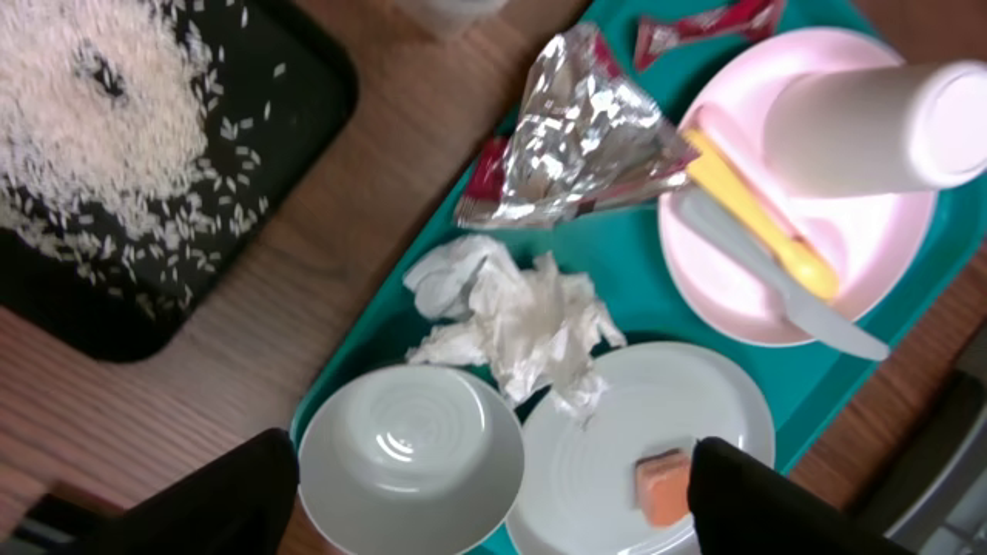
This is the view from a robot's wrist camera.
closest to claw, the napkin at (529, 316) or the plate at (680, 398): napkin
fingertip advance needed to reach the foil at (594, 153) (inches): 7.4
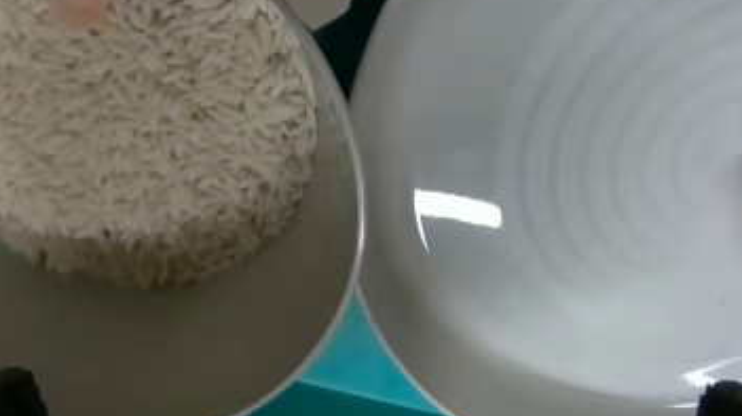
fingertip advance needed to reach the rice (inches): 2.6
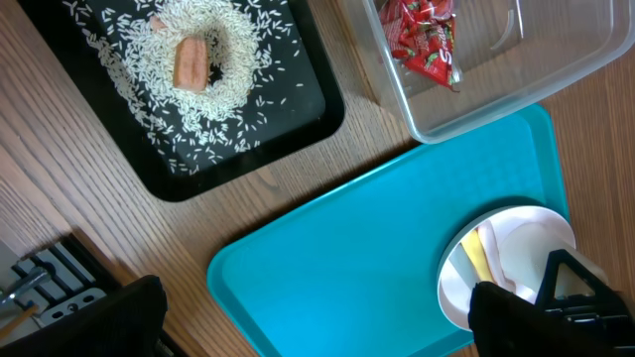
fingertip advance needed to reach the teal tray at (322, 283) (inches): 8.7
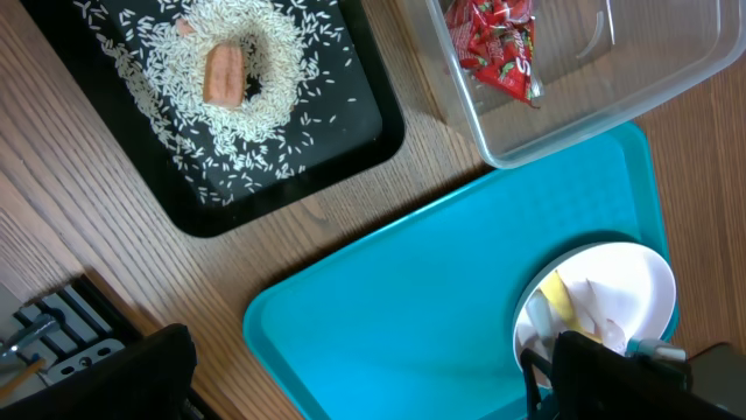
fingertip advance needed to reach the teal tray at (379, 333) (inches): 8.7
